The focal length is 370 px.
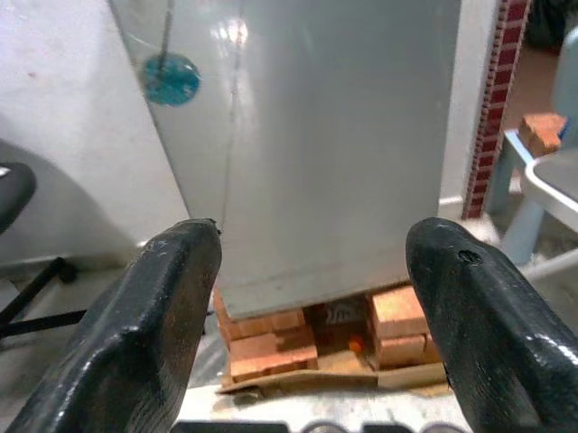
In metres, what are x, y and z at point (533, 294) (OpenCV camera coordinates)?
(0.042, 0.014, 0.063)

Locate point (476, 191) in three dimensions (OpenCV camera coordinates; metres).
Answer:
(0.588, -0.079, 1.162)

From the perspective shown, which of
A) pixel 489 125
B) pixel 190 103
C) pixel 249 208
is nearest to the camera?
pixel 190 103

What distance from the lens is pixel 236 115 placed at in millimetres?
528

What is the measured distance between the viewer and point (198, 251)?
0.083 meters

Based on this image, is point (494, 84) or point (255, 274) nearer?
point (255, 274)

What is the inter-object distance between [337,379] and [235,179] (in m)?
0.540

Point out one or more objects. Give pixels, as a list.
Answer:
- fridge [316, 135]

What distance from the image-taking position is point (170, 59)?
18.64 inches

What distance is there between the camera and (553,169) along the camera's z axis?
2.362ft

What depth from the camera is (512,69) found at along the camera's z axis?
3.131 ft

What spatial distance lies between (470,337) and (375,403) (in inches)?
33.79

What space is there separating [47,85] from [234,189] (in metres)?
0.700

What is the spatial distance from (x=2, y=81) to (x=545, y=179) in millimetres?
1275

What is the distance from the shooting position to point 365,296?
2.782 feet

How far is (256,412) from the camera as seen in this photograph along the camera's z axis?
83.2 centimetres

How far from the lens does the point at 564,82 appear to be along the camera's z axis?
2.480 feet

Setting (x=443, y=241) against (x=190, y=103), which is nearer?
(x=443, y=241)
